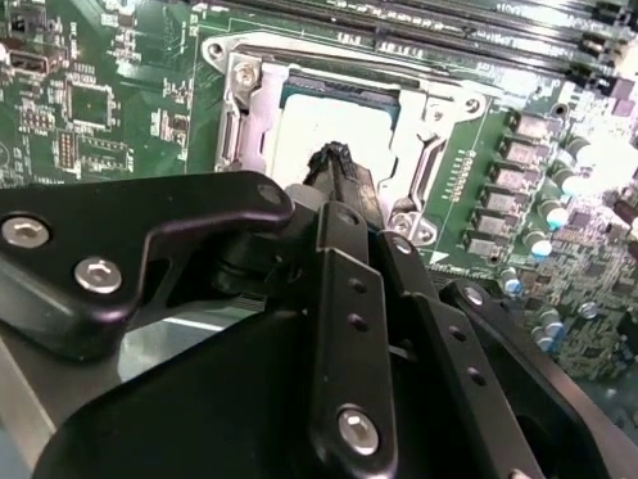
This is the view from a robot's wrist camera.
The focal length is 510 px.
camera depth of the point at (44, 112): 191 mm.
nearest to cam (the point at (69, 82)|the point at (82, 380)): The point at (82, 380).
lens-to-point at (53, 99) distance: 188 mm.
